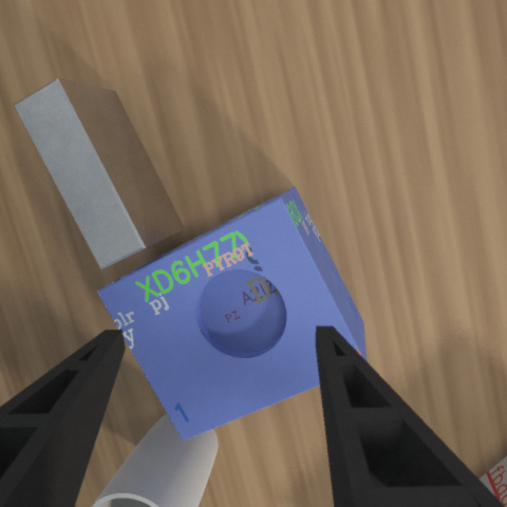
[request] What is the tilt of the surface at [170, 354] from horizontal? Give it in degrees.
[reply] 0°
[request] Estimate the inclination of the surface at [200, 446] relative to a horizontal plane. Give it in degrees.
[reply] 87°
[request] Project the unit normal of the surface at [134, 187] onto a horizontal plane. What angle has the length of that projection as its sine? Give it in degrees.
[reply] 90°
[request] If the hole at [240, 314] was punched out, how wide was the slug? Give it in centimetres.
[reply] 3 cm
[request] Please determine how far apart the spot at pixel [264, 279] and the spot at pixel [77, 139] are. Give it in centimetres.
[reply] 7 cm
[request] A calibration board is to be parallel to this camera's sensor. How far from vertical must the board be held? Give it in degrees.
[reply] 74°
